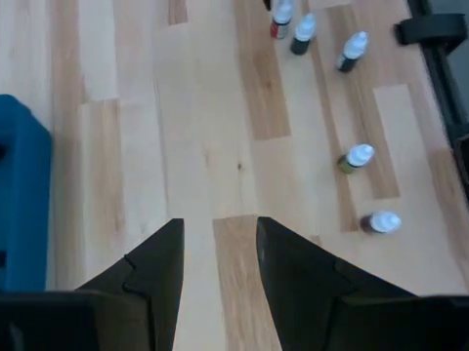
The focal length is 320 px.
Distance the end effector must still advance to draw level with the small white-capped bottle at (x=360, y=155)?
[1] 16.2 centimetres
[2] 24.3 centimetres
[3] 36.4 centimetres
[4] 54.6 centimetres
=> [1] 16.2 centimetres
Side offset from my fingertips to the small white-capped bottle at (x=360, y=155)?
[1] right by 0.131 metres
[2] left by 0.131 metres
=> [1] right by 0.131 metres
